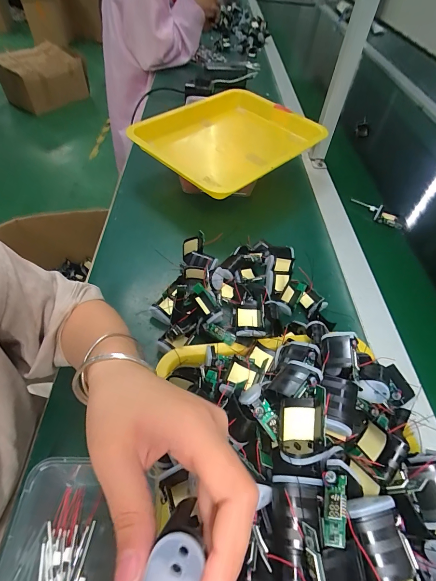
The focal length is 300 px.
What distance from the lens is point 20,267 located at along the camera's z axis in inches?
10.65

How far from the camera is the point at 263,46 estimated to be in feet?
3.542

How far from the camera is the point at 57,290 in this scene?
0.989 feet

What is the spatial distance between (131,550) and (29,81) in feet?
8.395

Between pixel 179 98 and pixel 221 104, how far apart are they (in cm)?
24.9

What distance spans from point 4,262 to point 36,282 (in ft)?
0.106

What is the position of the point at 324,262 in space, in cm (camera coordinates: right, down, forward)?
(17.6, -4.7, 50.4)

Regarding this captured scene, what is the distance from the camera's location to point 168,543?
0.386 ft

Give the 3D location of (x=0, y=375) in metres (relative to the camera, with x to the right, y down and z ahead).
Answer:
(-0.183, 0.072, 0.256)

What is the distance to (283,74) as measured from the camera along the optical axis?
102.3 cm

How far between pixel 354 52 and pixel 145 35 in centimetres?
60.4

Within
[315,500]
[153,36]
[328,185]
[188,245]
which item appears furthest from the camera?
[153,36]

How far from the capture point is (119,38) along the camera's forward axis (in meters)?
0.915

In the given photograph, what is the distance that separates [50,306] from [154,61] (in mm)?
960

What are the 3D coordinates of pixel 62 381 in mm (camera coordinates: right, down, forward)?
(-182, 106, 355)

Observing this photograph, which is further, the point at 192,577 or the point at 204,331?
the point at 204,331

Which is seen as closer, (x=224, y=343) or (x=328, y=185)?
(x=224, y=343)

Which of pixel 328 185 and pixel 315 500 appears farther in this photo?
pixel 328 185

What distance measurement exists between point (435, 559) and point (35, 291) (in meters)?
0.378

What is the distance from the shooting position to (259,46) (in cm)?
106.4

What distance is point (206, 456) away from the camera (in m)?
0.128

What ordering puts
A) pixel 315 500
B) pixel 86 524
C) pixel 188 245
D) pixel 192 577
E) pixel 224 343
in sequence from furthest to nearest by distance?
pixel 188 245
pixel 224 343
pixel 86 524
pixel 315 500
pixel 192 577

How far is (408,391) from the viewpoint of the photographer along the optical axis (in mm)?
314
